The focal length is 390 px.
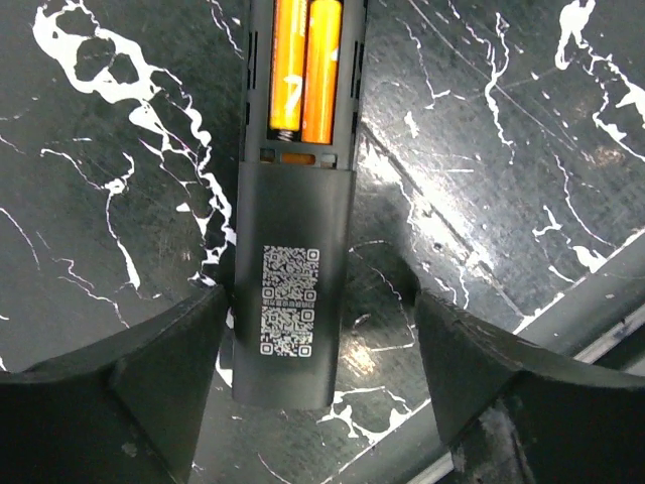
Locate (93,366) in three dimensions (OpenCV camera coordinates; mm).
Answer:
(-42, 22, 70)

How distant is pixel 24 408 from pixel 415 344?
0.134 m

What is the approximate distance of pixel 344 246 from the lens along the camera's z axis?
0.136 metres

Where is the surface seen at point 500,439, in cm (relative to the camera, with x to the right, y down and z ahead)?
(3.6, 4.0, 8.0)

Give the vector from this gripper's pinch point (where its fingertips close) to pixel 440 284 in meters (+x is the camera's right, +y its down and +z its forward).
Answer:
(0.047, -0.004, 0.003)

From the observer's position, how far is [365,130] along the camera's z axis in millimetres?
138

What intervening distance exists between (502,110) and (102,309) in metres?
0.167

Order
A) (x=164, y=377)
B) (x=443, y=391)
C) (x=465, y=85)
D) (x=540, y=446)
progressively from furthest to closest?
(x=465, y=85) > (x=443, y=391) > (x=164, y=377) > (x=540, y=446)

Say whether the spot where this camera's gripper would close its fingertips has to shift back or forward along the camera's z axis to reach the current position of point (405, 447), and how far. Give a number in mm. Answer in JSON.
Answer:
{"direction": "forward", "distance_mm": 35}

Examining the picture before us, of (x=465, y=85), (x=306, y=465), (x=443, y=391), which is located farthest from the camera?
(x=306, y=465)

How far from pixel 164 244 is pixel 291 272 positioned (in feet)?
0.169

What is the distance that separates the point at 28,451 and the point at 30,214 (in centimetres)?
12.0

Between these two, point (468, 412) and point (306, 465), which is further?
point (306, 465)

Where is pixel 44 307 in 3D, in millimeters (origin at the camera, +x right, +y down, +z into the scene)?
(-110, 24, 153)

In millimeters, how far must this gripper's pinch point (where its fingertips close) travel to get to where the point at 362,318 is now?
20

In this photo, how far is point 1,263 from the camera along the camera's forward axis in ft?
0.488

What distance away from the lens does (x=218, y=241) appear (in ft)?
0.484

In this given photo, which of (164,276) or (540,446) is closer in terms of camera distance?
(540,446)

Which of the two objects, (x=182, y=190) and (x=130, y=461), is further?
(x=182, y=190)

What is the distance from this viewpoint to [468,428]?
9.6 centimetres

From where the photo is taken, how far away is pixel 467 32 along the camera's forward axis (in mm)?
131

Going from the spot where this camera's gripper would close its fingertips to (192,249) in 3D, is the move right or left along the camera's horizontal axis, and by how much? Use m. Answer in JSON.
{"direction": "left", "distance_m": 0.047}

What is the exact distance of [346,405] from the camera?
16.4cm

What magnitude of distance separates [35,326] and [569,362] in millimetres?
182

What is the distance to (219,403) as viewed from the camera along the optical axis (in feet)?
0.537

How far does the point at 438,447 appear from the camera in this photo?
0.605ft

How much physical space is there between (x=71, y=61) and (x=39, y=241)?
2.62 inches
